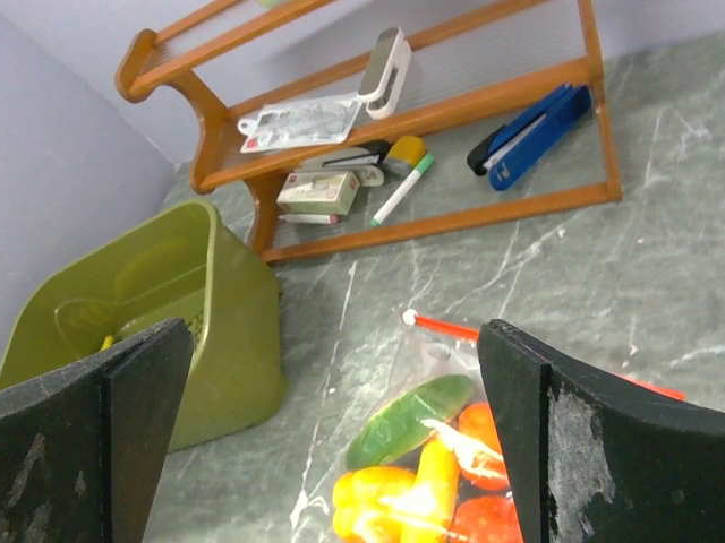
Prompt: How much more depth does pixel [287, 299] have than pixel [616, 113] (cm)? Round it.
Response: About 11 centimeters

Prompt: Distance of pixel [608, 433] from the lens (cm)? Round it.
Response: About 7 centimeters

Prompt: Estimate depth: pixel [350, 481]. (Unit: cm) Round it.
Response: About 44 centimeters

Prompt: Is the gap between the camera and pixel [399, 199] smaller than 33 centimeters? Answer yes or no.
Response: No

Prompt: Taking depth into account, what's the distance between pixel [616, 113] and pixel [399, 199] (cm)? Round it.
Response: About 28 centimeters

Prompt: Quick one: depth of pixel [34, 203] (cm)? Round it.
Response: About 81 centimeters

Prompt: How far does the camera sit from pixel [210, 84] (cm)? Round it.
Response: About 81 centimeters

